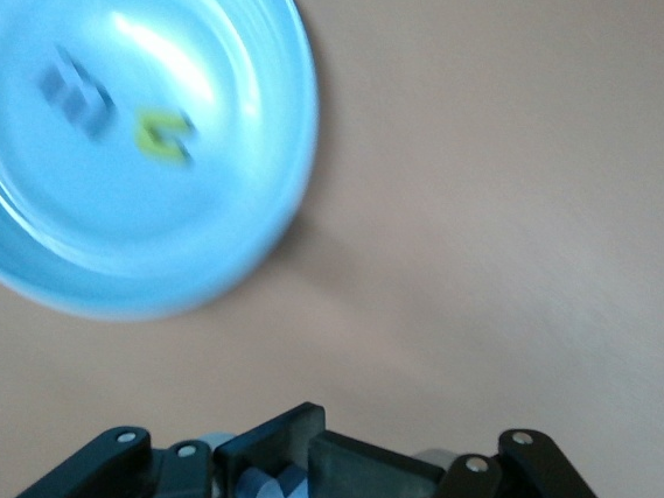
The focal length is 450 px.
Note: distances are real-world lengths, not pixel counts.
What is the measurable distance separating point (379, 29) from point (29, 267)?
209 millimetres

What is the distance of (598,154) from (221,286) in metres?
0.20

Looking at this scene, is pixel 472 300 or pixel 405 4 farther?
pixel 472 300

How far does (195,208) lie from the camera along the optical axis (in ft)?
0.75

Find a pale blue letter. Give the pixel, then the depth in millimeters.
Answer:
[261,493], 94 millimeters

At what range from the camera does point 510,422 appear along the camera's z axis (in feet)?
0.82

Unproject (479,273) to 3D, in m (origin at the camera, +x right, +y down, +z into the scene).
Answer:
(0.077, 0.013, 0.235)

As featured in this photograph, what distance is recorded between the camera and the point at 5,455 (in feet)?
0.88

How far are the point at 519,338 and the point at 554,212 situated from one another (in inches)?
2.73

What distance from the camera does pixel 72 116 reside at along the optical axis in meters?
0.23

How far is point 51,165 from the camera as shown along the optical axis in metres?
0.23

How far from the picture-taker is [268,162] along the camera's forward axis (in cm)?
21.8

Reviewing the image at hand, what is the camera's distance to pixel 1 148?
22.8cm

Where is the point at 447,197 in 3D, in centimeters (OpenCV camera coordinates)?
(5.9, -2.6, 22.9)

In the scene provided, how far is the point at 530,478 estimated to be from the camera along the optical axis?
0.288 ft

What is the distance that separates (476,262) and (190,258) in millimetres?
147

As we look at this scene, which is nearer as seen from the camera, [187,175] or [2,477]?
[187,175]
